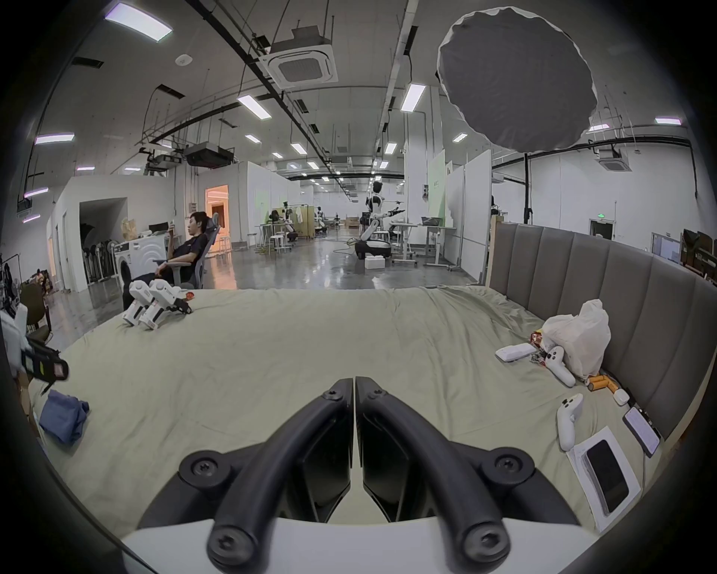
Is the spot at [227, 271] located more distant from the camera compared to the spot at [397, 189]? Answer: no
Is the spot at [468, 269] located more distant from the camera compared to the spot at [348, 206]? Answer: no
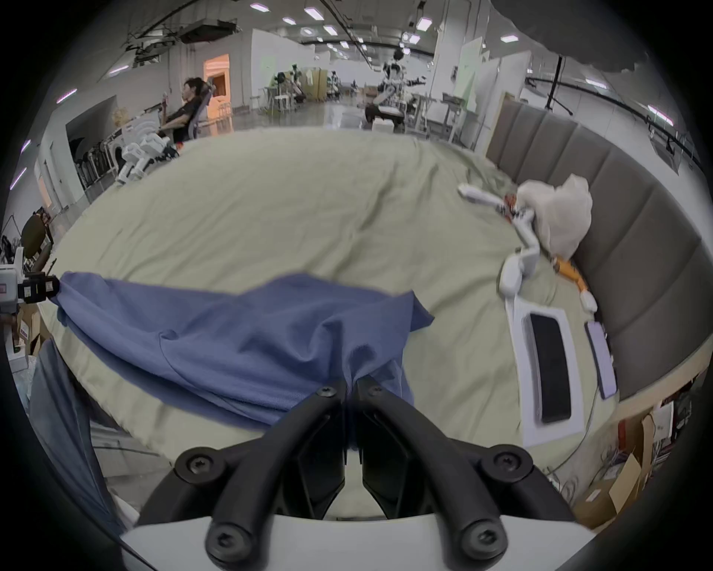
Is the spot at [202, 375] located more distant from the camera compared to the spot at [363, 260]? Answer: no
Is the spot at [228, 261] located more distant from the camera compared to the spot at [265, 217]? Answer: no
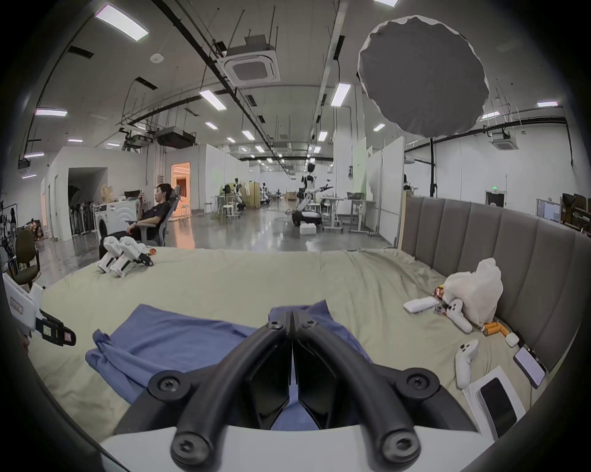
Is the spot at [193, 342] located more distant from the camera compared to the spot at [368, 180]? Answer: no
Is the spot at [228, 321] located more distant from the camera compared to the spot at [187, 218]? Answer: no
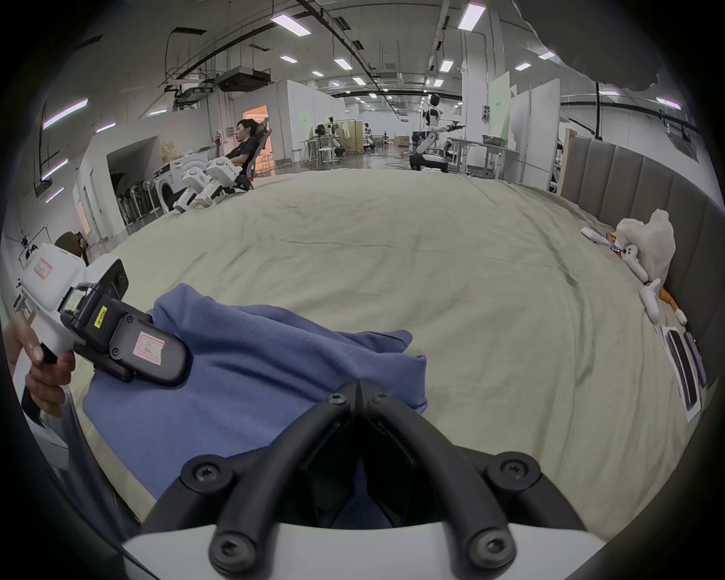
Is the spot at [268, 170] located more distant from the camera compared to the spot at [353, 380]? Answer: yes
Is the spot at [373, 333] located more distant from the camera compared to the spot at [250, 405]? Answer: yes
